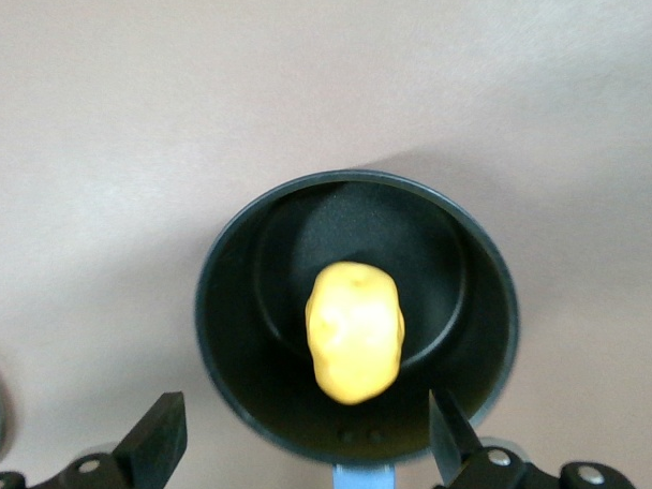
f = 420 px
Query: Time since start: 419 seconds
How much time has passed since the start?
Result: 419 seconds have passed since the start.
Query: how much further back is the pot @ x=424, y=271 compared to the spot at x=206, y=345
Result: The depth gap between the spot at x=206, y=345 and the farther pot @ x=424, y=271 is 5.7 cm.
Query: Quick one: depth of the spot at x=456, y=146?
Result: The camera sees the spot at x=456, y=146 at a depth of 26.9 cm.
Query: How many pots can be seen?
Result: There is one pot.
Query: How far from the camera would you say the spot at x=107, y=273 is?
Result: In camera coordinates, the spot at x=107, y=273 has a depth of 32.5 cm.
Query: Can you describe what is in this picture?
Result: A dark pot with a lumpy yellow object inside it sits on a plain pale surface, with black gripper fingers at the bottom edge.
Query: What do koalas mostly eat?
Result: Koalas mostly eat eucalyptus leaves.
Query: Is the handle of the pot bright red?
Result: No, it's light blue.
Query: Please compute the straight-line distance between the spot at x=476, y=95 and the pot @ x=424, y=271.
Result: Between the spot at x=476, y=95 and the pot @ x=424, y=271, the distance is 12.0 cm.
